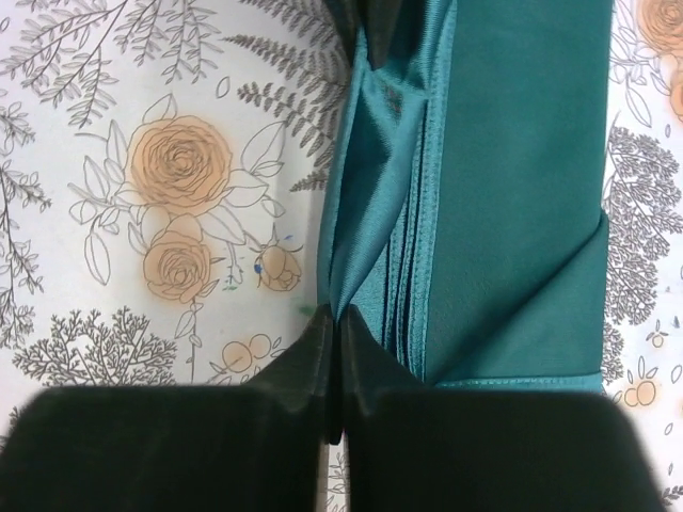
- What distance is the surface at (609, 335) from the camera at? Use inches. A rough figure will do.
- approximately 7 in
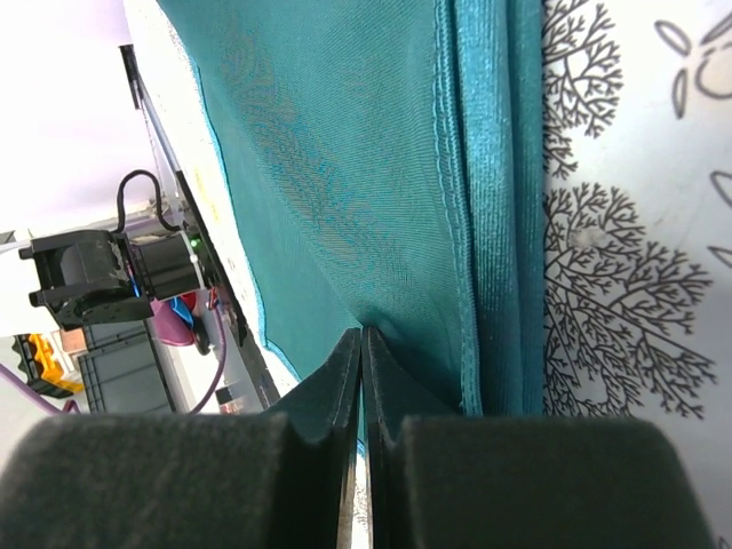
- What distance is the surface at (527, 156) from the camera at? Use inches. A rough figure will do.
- approximately 3 in
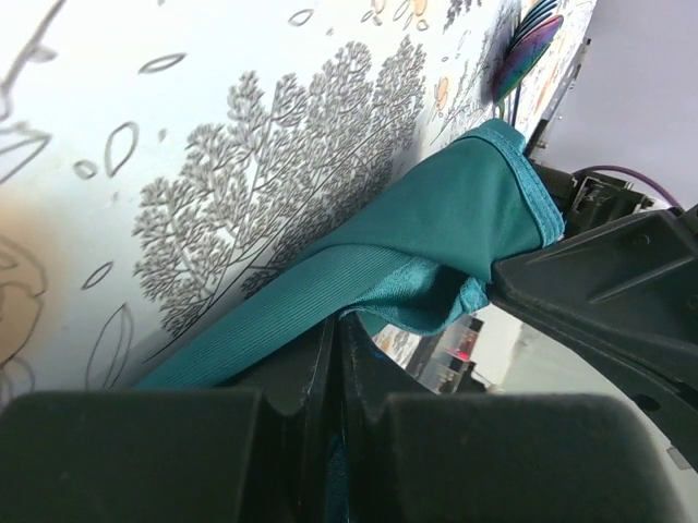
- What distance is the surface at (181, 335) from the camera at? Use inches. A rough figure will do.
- approximately 4 in
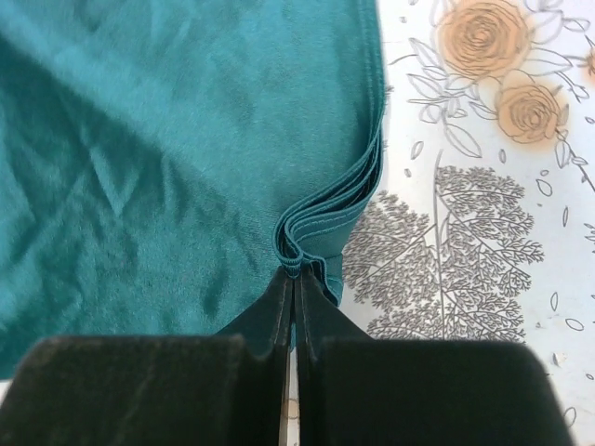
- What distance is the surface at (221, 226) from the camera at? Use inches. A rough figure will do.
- approximately 7 in
